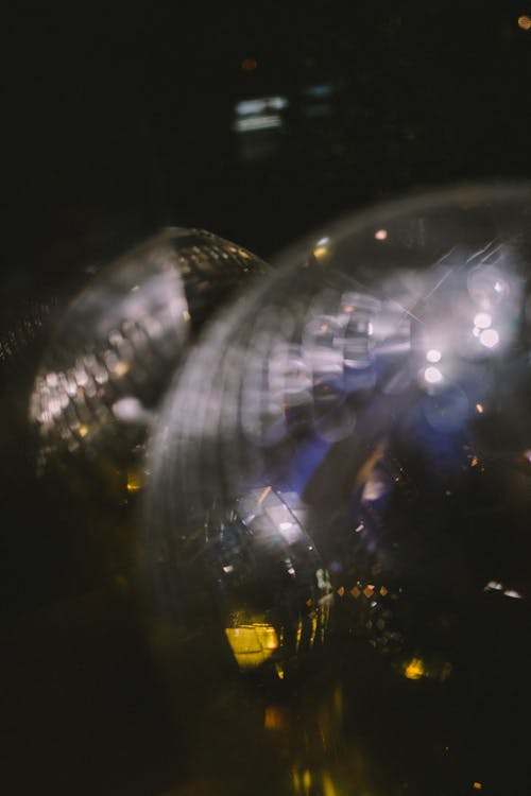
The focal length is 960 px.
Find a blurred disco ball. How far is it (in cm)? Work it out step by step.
Pixel: (127, 345)
Edges: (40, 468), (210, 235)
Apparent size = √((210 − 40)² + (468 − 235)²) = 288 px
Real size ≈ 28.0 cm
Distance from the camera = focal length × real size ÷ apparent size = 960 × 28.0 ÷ 288 = 93.3 cm
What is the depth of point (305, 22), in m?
1.12
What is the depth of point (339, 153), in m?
1.18
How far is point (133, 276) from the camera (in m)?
0.94
